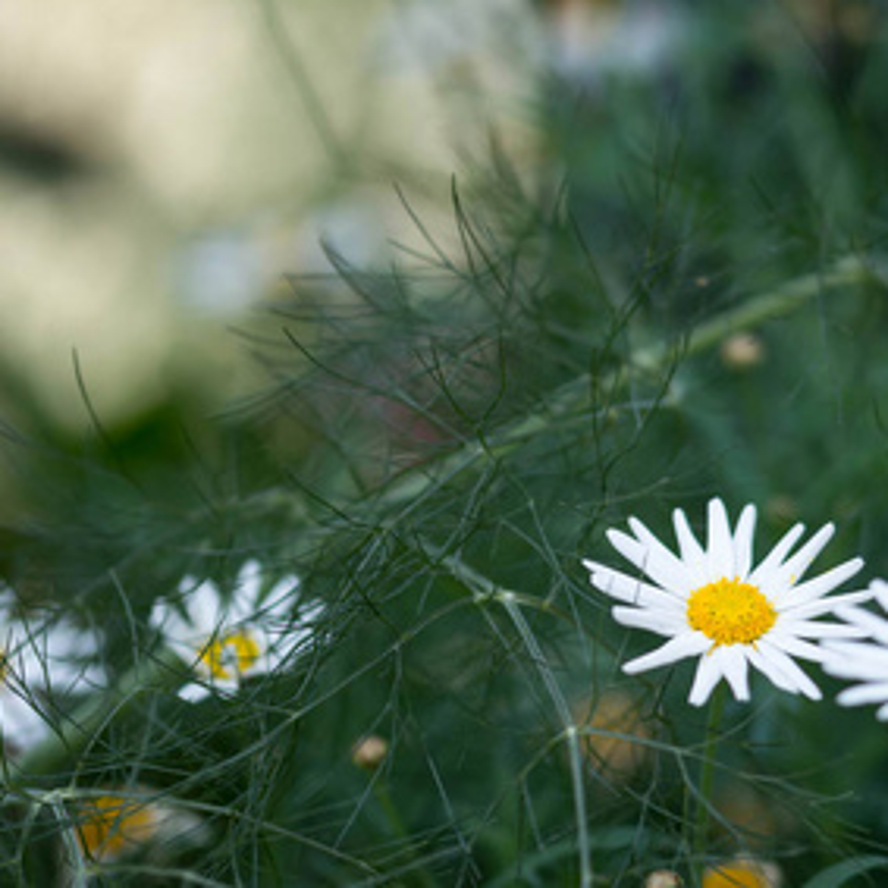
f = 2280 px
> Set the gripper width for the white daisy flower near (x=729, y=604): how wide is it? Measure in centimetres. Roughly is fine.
4 cm, roughly.
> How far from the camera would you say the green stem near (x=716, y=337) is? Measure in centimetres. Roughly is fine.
I'd estimate 46 cm.
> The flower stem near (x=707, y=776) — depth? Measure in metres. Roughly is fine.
Looks like 0.36 m.
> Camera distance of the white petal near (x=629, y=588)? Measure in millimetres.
The camera is 351 mm from the white petal near (x=629, y=588).
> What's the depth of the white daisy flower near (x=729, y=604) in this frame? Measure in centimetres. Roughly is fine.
Depth: 35 cm.
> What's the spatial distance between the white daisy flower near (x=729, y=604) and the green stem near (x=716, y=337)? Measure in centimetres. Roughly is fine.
approx 11 cm
